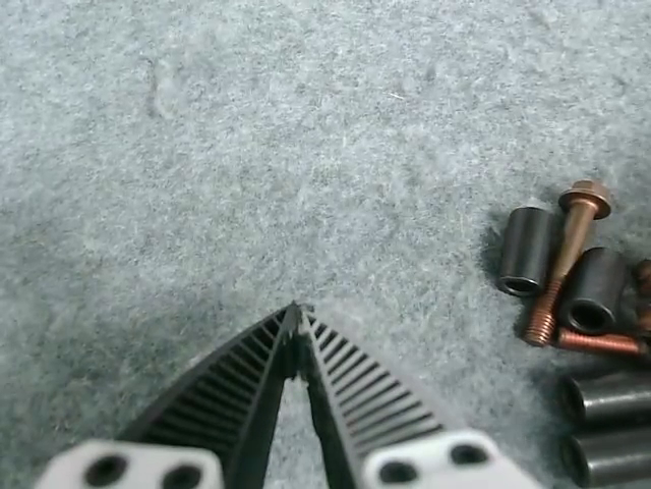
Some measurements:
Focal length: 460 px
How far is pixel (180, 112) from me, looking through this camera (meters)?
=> 0.235
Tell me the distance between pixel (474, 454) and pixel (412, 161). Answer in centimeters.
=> 16.1
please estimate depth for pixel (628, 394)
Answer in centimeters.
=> 15.7
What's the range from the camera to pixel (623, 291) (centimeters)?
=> 17.3
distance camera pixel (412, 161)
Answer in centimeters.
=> 21.6
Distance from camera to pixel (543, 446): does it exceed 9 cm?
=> Yes
